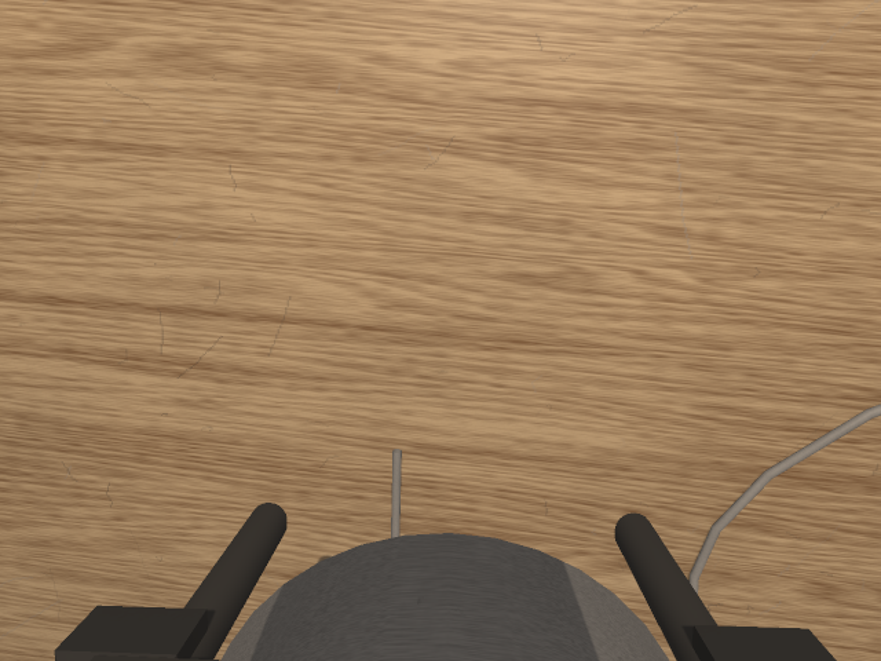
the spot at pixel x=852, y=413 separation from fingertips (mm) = 178
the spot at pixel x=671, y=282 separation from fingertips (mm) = 132
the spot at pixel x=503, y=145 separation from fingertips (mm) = 137
